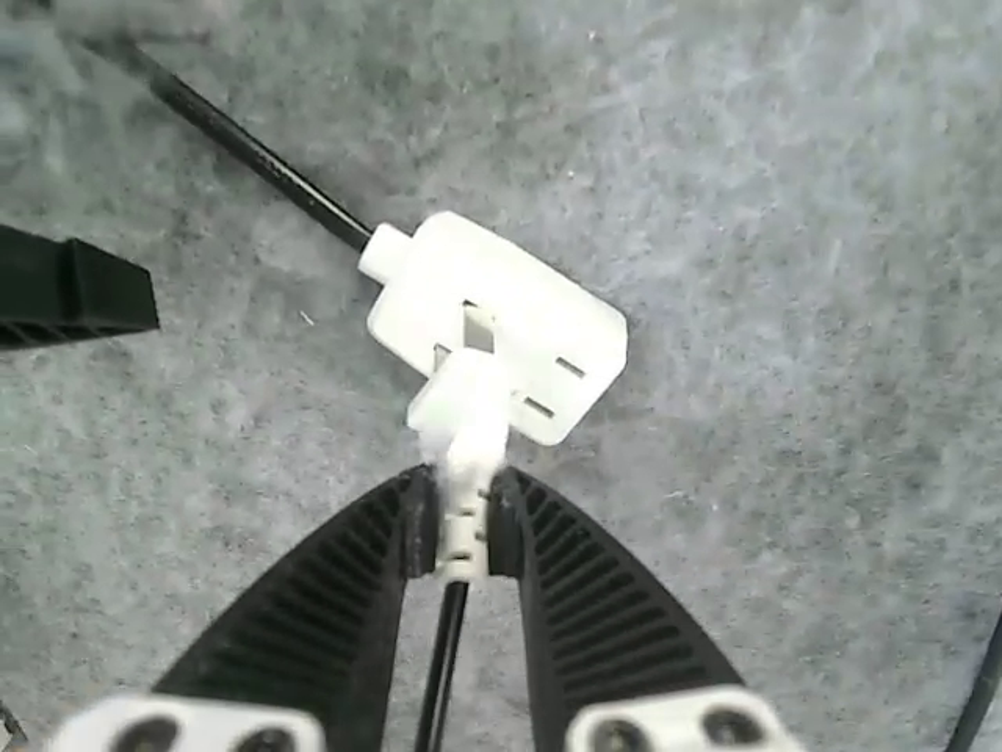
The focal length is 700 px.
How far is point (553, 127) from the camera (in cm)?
14.1
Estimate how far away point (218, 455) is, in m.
0.184
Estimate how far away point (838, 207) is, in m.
0.146
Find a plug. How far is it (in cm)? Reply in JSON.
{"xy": [465, 400], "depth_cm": 13.2}
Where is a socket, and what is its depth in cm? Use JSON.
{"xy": [517, 314], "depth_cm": 14.3}
